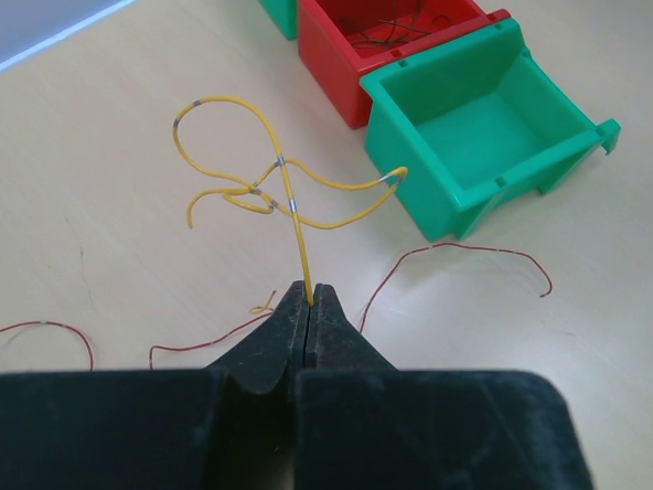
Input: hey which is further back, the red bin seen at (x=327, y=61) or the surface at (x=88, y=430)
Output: red bin seen at (x=327, y=61)
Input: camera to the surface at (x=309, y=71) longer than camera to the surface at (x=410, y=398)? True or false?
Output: True.
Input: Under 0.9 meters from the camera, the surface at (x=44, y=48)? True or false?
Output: True.
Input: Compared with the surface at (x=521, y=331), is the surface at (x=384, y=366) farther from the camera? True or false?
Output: False.
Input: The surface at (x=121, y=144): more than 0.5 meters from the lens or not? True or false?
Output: False.
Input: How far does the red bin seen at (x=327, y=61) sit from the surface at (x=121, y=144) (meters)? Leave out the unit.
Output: 0.184
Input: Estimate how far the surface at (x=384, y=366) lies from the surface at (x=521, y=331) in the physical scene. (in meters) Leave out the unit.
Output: 0.269
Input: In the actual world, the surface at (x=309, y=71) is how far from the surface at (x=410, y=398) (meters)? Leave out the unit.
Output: 0.406
